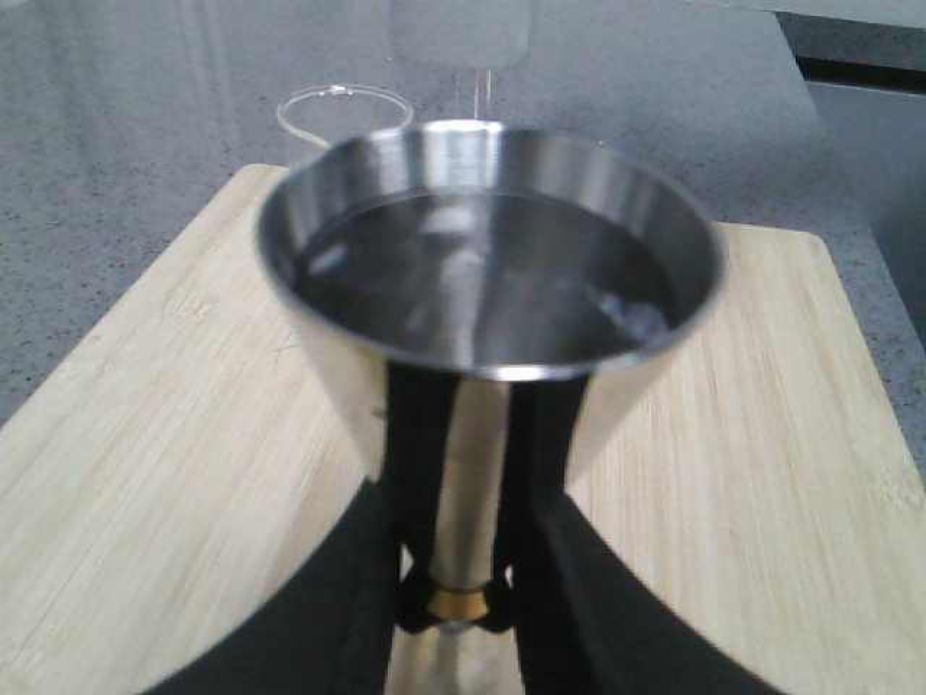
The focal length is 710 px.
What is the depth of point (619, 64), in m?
0.55
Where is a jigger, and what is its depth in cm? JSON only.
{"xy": [489, 283], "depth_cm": 9.5}
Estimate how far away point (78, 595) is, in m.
0.18
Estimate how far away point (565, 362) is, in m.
0.08
